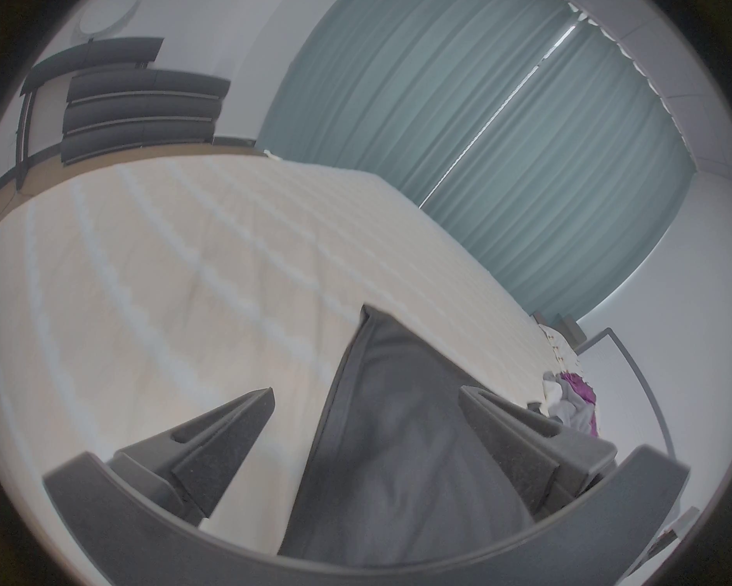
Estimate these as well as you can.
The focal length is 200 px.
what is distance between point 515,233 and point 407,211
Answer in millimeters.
Going straight from point 515,233 to point 407,211 covers 954 mm.

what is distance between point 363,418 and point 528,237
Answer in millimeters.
Going straight from point 363,418 to point 528,237 covers 1629 mm.

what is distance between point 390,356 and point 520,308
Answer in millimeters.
Going straight from point 390,356 to point 520,308 covers 1225 mm.

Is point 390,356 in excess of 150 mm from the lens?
yes

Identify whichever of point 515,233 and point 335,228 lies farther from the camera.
Of the pair point 515,233 and point 335,228, the one farther out is point 515,233.

